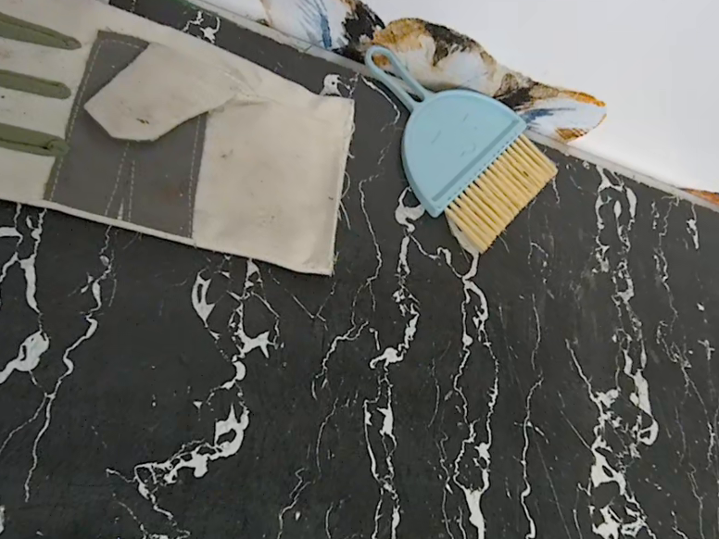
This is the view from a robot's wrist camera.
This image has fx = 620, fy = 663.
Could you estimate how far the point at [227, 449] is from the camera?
0.331 metres
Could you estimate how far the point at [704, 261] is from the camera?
0.496 metres
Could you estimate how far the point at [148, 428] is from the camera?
0.325 metres
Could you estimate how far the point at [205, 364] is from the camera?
0.346 metres
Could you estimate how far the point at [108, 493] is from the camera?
0.307 metres
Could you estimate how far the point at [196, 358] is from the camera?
0.346 metres
